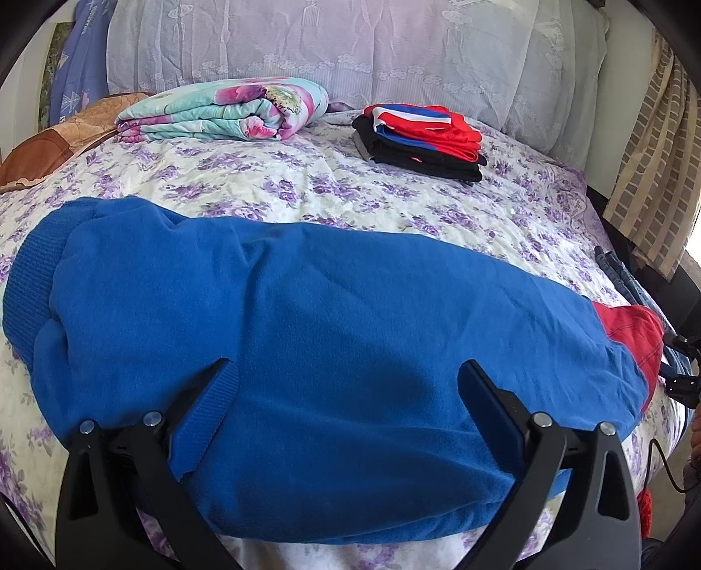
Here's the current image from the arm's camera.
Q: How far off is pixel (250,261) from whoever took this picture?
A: Pixel (250,261) sits about 5.3 inches away.
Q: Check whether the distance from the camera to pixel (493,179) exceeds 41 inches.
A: No
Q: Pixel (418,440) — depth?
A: 3.7 inches.
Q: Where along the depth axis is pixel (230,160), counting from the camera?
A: 11.4 inches.
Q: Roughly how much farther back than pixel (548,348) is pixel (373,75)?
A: Around 19.5 inches deeper.
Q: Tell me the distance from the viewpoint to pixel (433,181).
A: It's roughly 17.3 inches from the lens.
